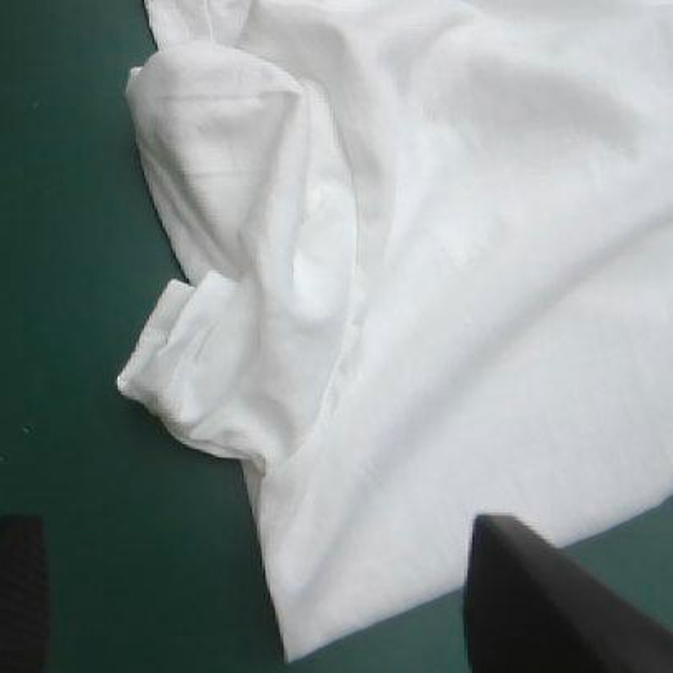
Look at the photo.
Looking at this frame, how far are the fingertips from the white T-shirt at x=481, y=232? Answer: 9in
